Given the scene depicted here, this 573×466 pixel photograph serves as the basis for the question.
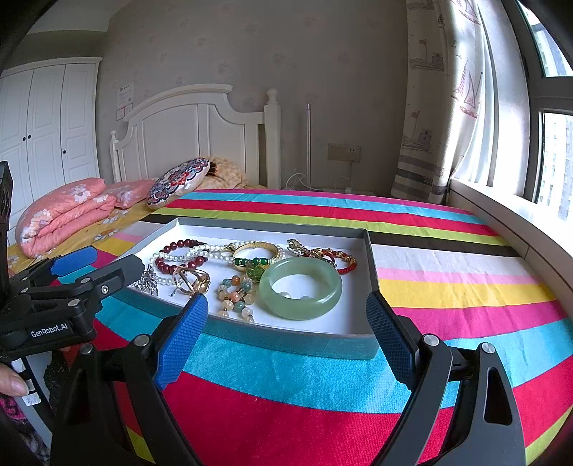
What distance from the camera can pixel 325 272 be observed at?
21.8 centimetres

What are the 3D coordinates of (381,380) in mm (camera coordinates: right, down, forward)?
(68, 103, 125)

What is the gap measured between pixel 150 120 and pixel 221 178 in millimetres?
867

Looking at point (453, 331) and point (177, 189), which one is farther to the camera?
point (177, 189)

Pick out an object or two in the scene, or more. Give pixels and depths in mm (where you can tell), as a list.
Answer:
- shallow grey tray [286,342]: 146 mm
- jade bangle [301,288]
- gold bangle [256,247]
- window sill [508,222]
- dark red bead bracelet [179,244]

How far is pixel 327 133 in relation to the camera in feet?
3.534

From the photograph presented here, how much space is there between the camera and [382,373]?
0.130m

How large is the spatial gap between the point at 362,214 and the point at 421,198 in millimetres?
523

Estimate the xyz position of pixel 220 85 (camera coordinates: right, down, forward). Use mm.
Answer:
(-403, -908, 1048)

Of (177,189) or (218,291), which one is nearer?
(218,291)

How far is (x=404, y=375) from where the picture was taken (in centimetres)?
6.2

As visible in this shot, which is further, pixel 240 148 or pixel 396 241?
pixel 240 148

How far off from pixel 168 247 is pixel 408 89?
1.073 meters

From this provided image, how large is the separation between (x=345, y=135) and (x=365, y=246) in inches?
38.95

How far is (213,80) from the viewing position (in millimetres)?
1075

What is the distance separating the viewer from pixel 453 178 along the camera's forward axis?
1.840 ft

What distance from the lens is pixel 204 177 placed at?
1.046 metres

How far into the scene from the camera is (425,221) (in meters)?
0.390
